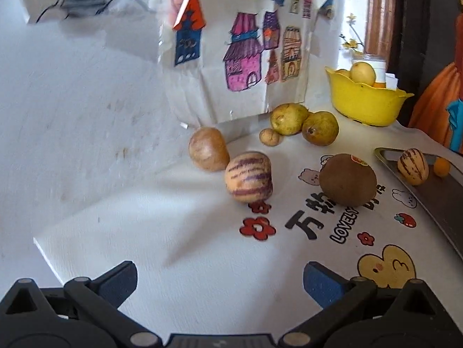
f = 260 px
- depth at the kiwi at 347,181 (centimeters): 23
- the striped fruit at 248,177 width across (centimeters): 4
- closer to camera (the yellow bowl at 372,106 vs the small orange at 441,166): small orange
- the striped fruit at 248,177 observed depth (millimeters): 224
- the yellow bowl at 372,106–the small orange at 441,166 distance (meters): 0.20
